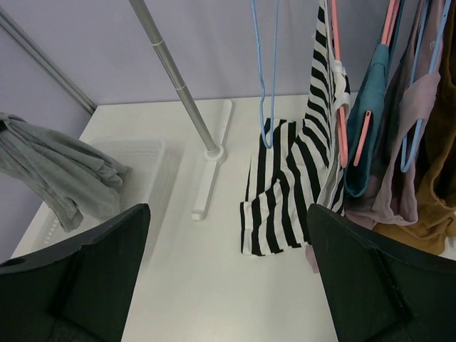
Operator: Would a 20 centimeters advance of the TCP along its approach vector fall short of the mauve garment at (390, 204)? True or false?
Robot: false
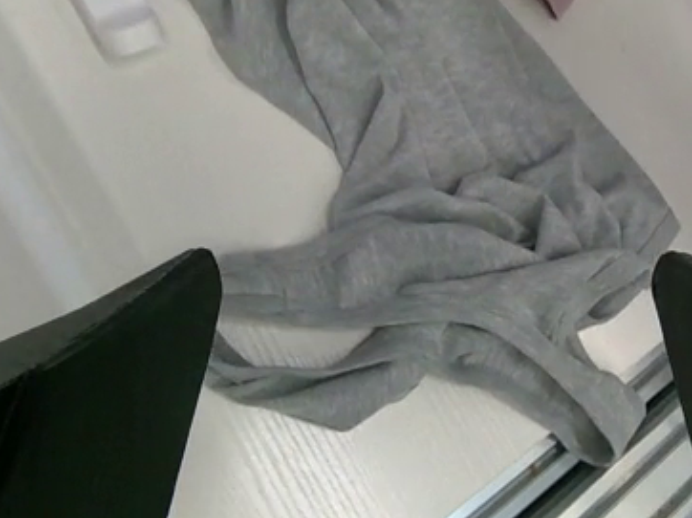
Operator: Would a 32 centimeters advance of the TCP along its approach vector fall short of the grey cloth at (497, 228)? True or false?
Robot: false
